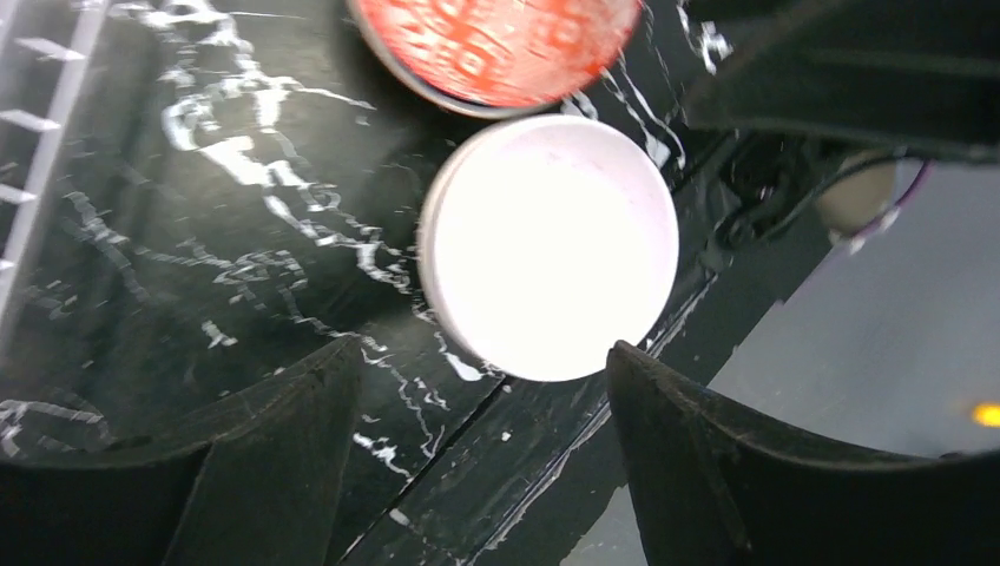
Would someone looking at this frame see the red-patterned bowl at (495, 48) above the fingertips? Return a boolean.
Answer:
True
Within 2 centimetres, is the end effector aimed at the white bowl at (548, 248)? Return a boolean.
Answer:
False
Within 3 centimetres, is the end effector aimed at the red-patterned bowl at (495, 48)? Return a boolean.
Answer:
True
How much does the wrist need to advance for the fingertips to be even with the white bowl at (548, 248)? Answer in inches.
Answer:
Approximately 2.6 inches
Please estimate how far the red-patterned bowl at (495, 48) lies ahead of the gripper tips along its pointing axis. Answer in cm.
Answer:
Approximately 16.0 centimetres
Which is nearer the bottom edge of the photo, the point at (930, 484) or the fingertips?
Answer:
The point at (930, 484)
